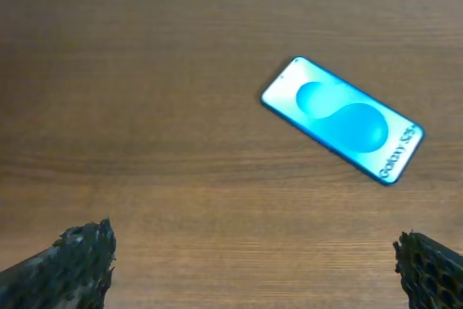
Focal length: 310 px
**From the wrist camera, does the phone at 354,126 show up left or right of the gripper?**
Should be right.

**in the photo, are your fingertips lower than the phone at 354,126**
Yep.

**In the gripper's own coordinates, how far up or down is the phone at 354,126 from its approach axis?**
Move the gripper 5.4 cm down.

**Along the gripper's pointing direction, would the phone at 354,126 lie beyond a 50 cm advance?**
Nope

